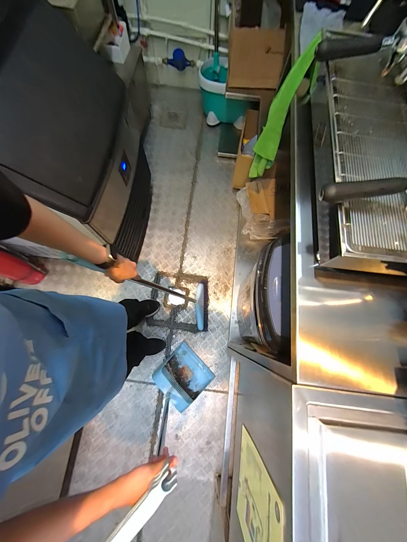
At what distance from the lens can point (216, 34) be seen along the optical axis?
120.6 centimetres

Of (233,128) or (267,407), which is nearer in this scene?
(267,407)

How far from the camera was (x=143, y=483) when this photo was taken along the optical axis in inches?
13.47

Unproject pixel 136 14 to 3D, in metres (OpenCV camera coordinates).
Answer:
(-0.403, -1.536, 1.228)

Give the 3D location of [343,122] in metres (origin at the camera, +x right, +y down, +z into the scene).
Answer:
(0.282, -0.299, 0.414)

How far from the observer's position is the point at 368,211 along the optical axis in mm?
385

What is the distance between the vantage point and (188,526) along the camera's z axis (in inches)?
35.78

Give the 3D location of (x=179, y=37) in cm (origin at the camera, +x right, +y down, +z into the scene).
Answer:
(-15.4, -149.8, 131.7)

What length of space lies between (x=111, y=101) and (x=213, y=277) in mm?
936

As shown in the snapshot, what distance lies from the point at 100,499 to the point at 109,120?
0.986 metres

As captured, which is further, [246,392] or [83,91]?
[246,392]

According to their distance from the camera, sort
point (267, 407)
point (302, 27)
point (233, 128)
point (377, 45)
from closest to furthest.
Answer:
point (377, 45) < point (302, 27) < point (267, 407) < point (233, 128)

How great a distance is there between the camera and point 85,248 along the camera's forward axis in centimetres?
38.9

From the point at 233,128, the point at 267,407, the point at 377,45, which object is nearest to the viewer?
the point at 377,45

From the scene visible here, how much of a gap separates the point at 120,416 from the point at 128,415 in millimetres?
45

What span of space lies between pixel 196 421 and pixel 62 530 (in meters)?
0.906

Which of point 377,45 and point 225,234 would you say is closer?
point 377,45

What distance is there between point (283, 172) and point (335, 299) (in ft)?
2.626

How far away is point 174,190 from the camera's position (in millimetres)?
1424

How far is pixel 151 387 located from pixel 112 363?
59.9 centimetres

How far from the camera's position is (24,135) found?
0.580 m

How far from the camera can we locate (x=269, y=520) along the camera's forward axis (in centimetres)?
39.6

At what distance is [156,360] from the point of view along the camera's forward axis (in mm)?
1138
